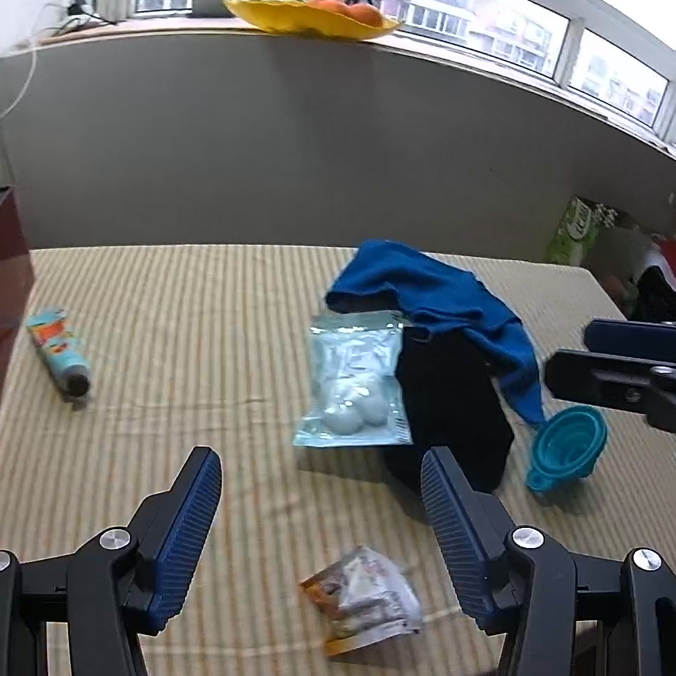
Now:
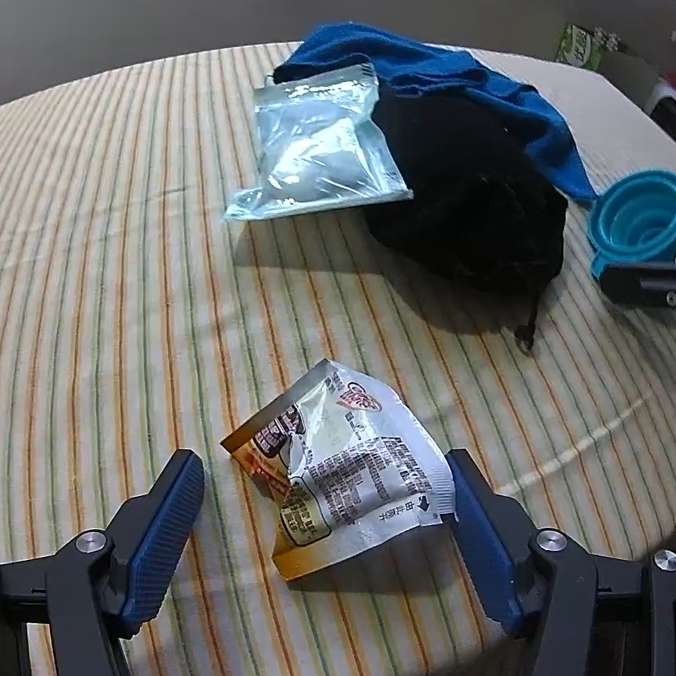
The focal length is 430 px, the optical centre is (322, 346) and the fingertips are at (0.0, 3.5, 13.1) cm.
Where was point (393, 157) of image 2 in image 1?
[403, 406]
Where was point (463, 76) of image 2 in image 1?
[464, 316]
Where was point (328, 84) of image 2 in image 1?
[366, 326]
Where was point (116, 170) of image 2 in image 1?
[210, 368]
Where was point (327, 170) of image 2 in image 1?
[361, 413]
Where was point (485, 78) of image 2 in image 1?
[481, 316]
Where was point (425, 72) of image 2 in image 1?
[437, 308]
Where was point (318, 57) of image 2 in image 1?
[360, 285]
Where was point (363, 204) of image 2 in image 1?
[380, 444]
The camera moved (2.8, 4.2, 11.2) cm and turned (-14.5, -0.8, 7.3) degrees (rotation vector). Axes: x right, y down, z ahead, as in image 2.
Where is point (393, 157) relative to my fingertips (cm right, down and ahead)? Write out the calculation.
In image 1: (403, 406)
Lens distortion: too large to triangulate
Depth ≈ 16.6 cm
Right of the camera ≈ 3.0 cm
Down from the camera ≈ -7.9 cm
From the fingertips = (right, down, depth) - fingertips = (3.0, -7.9, 16.6) - (0.0, 3.5, 13.1) = (3.0, -11.4, 3.5) cm
If I closed now, would that point be between the fingertips? no
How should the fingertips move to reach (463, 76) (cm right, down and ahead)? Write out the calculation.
In image 1: (464, 316)
Lens distortion: too large to triangulate
Depth ≈ 22.4 cm
Right of the camera ≈ 9.0 cm
Down from the camera ≈ -17.2 cm
From the fingertips = (right, down, depth) - fingertips = (9.0, -17.2, 22.4) - (0.0, 3.5, 13.1) = (9.0, -20.7, 9.3) cm
If I closed now, would that point be between the fingertips? no
